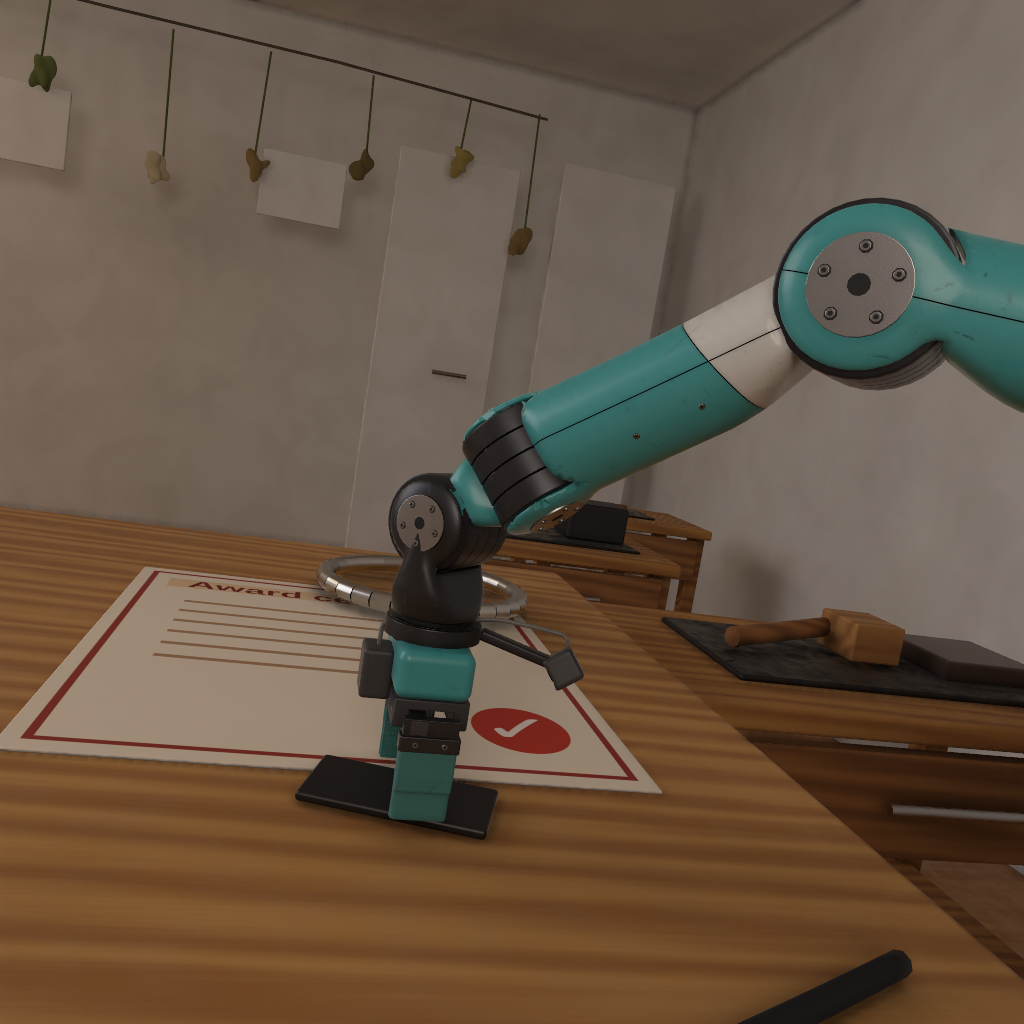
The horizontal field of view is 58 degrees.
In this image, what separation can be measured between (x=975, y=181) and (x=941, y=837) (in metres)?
2.628

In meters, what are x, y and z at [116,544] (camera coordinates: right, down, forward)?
(-0.589, 0.048, 1.382)

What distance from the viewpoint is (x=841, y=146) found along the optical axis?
4.160 m

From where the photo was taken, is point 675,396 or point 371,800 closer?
point 675,396

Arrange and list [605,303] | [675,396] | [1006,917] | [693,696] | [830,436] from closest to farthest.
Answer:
1. [675,396]
2. [693,696]
3. [1006,917]
4. [830,436]
5. [605,303]

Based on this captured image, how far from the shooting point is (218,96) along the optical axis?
17.622 feet

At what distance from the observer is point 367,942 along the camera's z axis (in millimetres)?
513

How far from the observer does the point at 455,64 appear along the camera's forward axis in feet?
18.394

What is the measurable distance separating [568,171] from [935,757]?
4646 millimetres

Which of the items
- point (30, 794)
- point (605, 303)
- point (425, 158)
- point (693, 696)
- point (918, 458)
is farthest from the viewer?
point (605, 303)

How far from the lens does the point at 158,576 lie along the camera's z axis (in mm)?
1223

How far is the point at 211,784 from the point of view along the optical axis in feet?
2.197

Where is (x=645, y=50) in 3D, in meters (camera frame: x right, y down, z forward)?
(0.737, -2.546, 5.125)

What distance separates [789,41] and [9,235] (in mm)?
4369

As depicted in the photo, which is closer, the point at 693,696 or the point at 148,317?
the point at 693,696

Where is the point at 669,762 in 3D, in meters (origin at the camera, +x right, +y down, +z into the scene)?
(0.146, 0.232, 0.859)

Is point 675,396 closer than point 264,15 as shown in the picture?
Yes

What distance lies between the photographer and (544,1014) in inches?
18.77

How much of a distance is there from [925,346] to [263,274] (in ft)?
18.150

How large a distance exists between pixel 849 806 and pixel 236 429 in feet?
16.046

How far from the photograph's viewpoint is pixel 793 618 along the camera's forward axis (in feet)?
13.247

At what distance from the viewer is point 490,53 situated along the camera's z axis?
5547 millimetres

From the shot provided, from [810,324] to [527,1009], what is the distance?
388mm
